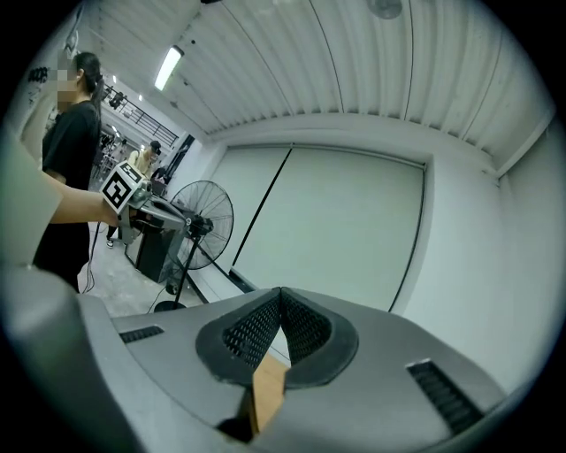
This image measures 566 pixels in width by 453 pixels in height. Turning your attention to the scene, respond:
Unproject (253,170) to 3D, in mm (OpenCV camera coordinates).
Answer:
(-475, -857, 2010)

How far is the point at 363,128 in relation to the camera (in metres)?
1.135

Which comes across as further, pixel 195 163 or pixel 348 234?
pixel 195 163

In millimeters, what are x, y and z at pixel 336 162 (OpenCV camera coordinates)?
(627, -736, 1446)

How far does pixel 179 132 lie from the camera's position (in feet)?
17.327

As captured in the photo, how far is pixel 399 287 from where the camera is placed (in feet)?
2.875

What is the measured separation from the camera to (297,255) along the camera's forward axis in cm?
134.3

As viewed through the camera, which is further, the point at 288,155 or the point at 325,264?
the point at 288,155

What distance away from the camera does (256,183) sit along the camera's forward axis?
1.882m

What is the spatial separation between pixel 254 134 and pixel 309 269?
2.198m

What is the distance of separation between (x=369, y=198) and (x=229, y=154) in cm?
268.1

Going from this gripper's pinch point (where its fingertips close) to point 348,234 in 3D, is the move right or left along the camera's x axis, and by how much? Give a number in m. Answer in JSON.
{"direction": "right", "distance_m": 0.624}

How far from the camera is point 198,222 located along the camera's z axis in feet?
3.351

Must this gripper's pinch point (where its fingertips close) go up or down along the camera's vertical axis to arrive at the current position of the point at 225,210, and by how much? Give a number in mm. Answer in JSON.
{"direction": "up", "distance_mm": 171}

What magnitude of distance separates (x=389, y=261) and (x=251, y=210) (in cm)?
165.2

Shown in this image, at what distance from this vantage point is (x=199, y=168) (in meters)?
2.585

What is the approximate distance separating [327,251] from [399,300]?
77.3 centimetres

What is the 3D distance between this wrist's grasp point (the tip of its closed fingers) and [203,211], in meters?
1.191

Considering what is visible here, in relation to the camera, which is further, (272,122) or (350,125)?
(272,122)

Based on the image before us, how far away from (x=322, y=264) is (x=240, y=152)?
7.870 feet

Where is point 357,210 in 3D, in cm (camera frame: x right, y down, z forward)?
(72.6, -14.1, 121.4)

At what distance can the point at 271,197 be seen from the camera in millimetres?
1690

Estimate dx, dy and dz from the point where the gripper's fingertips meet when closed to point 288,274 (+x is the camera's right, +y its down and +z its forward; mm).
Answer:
(61, 460, 1216)

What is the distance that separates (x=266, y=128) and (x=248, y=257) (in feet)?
6.375

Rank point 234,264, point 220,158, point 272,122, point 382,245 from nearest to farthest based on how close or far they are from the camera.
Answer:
point 382,245
point 234,264
point 272,122
point 220,158

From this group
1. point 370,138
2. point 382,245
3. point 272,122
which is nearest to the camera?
point 382,245

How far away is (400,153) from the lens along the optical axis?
1.074 meters
